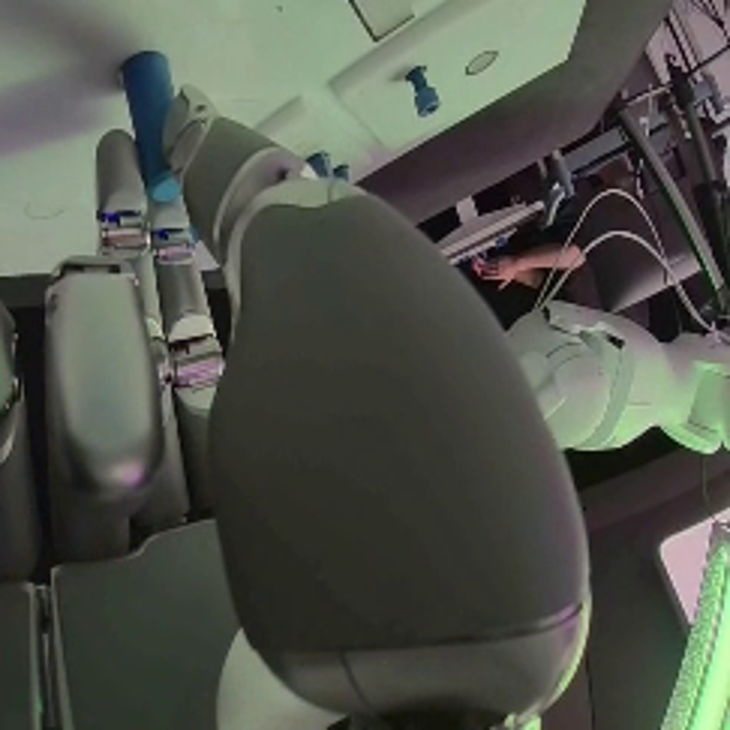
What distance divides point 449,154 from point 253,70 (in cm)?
29.7

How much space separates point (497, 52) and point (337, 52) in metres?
0.11

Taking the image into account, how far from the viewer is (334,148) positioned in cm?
24.4

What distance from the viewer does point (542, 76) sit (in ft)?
0.98

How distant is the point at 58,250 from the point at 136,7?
0.17m

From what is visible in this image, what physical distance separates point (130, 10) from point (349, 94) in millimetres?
126

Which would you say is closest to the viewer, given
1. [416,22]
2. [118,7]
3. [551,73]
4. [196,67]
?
[118,7]

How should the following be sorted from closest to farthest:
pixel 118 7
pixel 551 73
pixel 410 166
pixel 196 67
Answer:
1. pixel 118 7
2. pixel 196 67
3. pixel 551 73
4. pixel 410 166

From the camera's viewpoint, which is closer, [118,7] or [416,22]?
[118,7]

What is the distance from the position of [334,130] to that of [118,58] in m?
0.14

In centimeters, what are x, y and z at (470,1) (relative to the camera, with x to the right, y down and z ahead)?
(5.7, -13.1, 15.7)

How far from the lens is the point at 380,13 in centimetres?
12.0

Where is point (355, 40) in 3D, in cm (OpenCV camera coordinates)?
(0.1, -11.7, 16.0)

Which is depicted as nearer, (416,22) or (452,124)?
(416,22)

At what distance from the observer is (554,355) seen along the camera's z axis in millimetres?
324

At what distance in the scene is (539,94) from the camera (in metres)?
0.34

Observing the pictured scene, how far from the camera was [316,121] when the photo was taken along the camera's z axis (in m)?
0.21

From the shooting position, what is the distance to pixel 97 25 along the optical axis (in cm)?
8.3

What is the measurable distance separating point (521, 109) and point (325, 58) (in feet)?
0.91

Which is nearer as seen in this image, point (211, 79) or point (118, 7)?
point (118, 7)

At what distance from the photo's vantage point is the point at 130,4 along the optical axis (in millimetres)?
85

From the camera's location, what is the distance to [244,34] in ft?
0.41

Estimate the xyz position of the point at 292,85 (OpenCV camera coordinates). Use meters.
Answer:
(-0.031, -0.107, 0.171)
